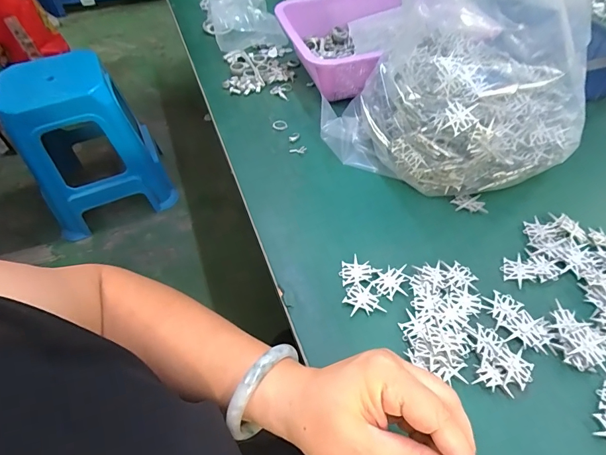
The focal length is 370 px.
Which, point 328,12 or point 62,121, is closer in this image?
point 328,12

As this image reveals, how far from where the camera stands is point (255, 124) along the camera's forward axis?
53.2 centimetres

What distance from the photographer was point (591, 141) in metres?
0.516

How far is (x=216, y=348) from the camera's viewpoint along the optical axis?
0.273 metres

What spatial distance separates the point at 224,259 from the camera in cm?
127.7

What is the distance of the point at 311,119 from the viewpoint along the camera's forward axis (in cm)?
52.2

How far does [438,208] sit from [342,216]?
11.5cm

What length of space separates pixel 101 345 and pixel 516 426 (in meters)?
0.300

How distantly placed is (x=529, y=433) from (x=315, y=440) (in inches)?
7.17

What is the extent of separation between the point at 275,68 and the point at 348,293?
1.416 feet

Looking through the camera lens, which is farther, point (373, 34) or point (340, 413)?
point (373, 34)

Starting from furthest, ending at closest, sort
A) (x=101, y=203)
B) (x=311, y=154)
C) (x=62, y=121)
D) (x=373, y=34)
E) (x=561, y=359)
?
(x=101, y=203)
(x=62, y=121)
(x=373, y=34)
(x=311, y=154)
(x=561, y=359)

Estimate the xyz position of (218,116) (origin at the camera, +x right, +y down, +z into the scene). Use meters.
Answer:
(-0.119, -0.158, 0.532)

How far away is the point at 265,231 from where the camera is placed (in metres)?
0.418

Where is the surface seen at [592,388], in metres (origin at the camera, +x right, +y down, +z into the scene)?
(0.234, 0.130, 0.296)

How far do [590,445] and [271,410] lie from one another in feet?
0.787

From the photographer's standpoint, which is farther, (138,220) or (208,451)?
(138,220)

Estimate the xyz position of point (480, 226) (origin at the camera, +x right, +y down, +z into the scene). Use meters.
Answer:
(0.198, -0.001, 0.411)

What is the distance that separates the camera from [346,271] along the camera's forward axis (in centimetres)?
37.4

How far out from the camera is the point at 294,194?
449 millimetres

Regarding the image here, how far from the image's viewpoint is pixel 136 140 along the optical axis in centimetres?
122.1

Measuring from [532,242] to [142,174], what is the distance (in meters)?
1.220

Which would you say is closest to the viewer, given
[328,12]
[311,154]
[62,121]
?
[311,154]
